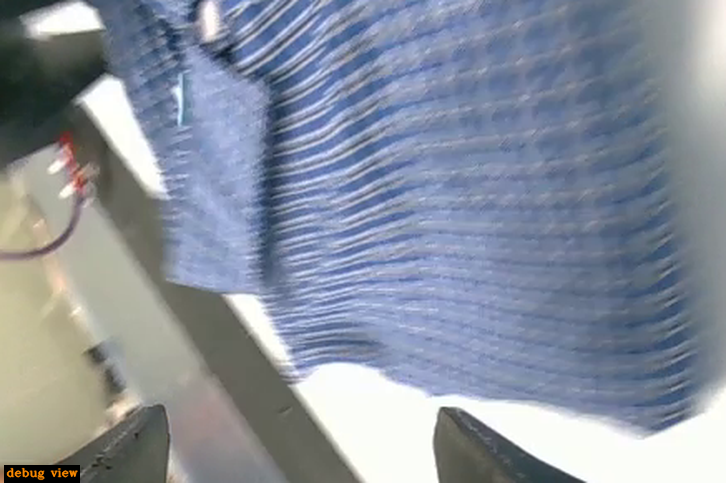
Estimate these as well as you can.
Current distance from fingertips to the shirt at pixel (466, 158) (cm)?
10.2 cm
